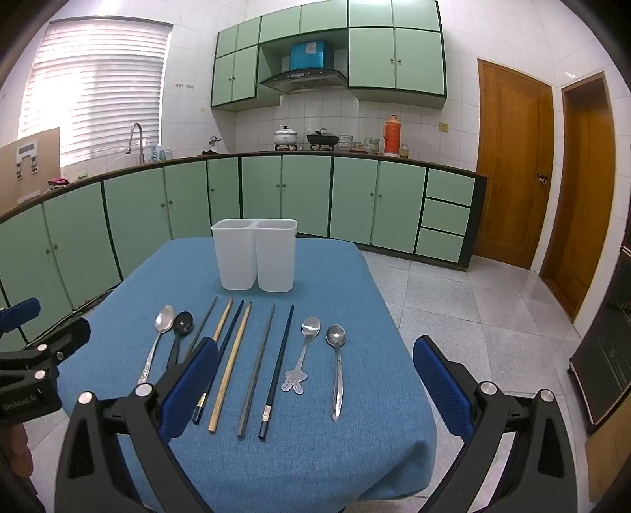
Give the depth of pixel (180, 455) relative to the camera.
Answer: roughly 160 millimetres
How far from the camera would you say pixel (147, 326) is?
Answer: roughly 327 millimetres
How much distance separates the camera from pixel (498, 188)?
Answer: roughly 1733 millimetres
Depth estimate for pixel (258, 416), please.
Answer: roughly 221 millimetres
